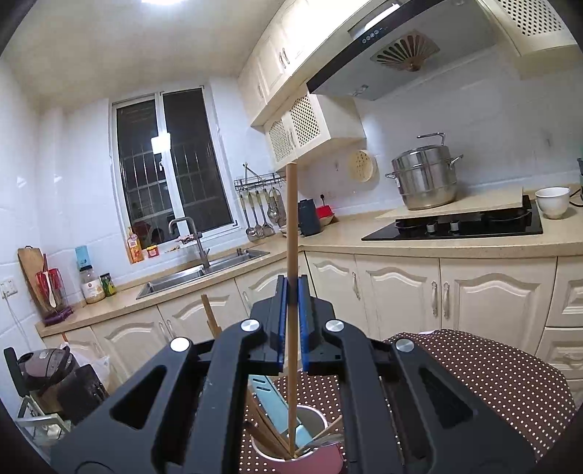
the black hob at (456,226)-the steel pot at (425,178) closer to camera ... The black hob
pixel (155,218)-pixel (267,398) closer to camera ... Pixel (267,398)
pixel (307,308)-pixel (320,230) closer to camera ... Pixel (307,308)
